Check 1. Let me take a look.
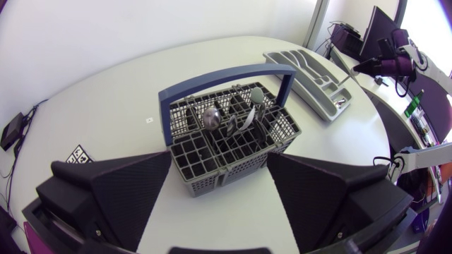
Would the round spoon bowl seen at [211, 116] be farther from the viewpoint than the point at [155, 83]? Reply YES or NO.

NO

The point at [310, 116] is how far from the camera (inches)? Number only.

17.8

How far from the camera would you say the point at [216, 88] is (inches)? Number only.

19.6

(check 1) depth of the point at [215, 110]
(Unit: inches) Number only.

9.1

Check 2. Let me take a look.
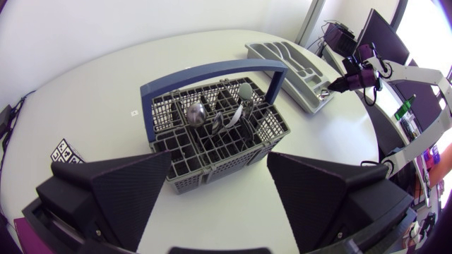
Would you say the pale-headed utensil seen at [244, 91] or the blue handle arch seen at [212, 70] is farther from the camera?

pale-headed utensil

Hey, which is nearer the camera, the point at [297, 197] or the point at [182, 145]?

point at [297, 197]

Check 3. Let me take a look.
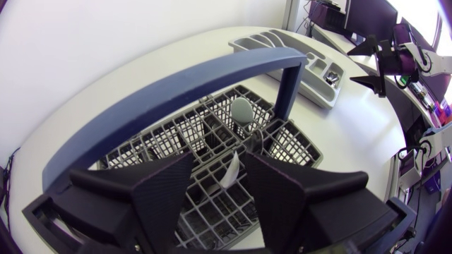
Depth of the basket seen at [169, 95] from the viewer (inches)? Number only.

2.5

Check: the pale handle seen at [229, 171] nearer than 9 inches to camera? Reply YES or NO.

YES

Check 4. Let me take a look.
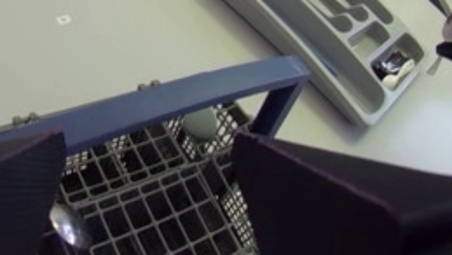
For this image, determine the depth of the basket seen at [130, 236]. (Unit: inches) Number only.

9.1

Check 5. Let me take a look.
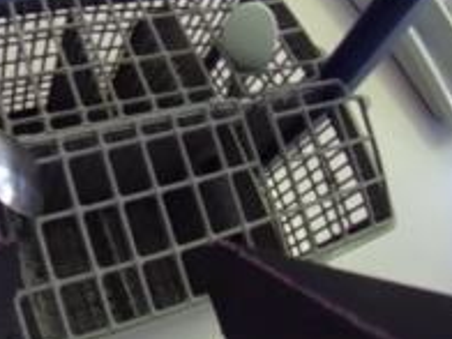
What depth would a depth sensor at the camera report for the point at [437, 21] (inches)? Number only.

19.4

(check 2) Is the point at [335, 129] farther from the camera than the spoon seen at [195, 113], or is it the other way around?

point at [335, 129]

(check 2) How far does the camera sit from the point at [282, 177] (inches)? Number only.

3.3

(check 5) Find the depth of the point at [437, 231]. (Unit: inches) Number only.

16.1

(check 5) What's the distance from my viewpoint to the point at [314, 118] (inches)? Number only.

9.3

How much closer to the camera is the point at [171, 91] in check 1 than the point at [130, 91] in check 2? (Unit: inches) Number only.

9.5

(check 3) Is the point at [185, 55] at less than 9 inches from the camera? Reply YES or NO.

NO

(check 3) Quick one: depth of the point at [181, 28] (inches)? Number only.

24.2

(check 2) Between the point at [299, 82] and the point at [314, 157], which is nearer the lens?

point at [314, 157]

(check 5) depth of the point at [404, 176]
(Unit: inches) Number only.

16.5

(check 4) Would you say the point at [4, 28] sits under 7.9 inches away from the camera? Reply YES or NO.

NO

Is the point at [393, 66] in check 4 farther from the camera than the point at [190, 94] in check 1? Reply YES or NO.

YES

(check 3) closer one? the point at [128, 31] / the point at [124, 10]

point at [124, 10]

